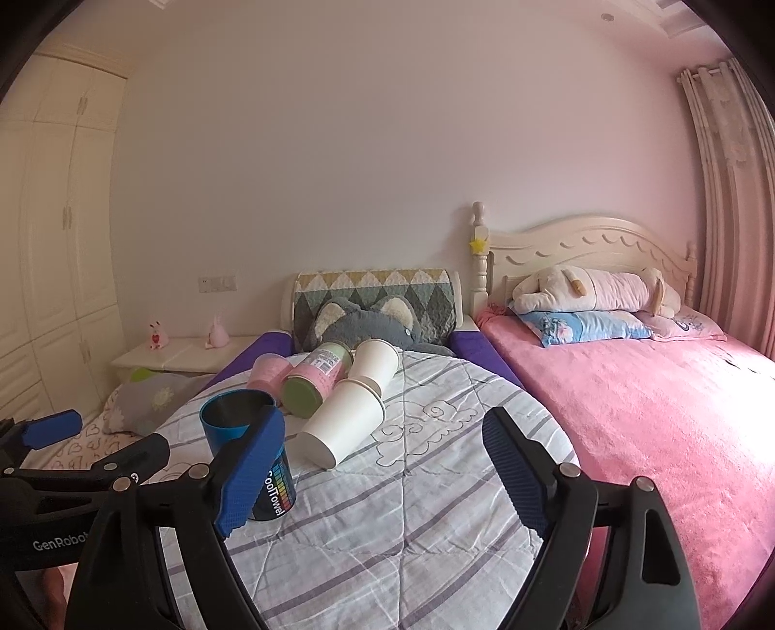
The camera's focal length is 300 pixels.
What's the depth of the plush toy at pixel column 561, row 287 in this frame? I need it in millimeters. Approximately 1066mm.
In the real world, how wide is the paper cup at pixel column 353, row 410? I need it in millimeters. 57mm or so.
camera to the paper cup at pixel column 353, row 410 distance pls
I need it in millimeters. The camera is 311mm from the paper cup at pixel column 353, row 410.
